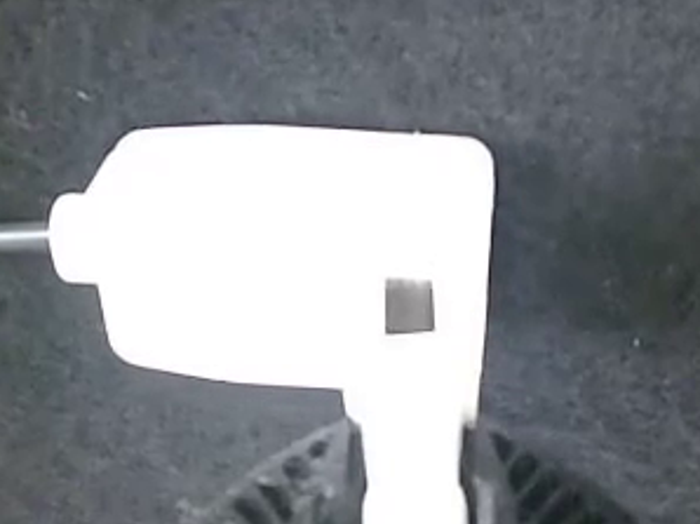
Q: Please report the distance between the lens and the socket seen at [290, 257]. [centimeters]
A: Estimated at 13 centimeters.
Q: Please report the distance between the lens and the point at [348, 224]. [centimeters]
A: Estimated at 13 centimeters.
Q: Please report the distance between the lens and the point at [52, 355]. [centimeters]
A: Estimated at 17 centimeters.
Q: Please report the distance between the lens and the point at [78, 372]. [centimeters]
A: Estimated at 17 centimeters.
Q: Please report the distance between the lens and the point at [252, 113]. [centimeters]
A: Estimated at 14 centimeters.
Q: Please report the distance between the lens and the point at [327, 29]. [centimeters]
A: Estimated at 13 centimeters.
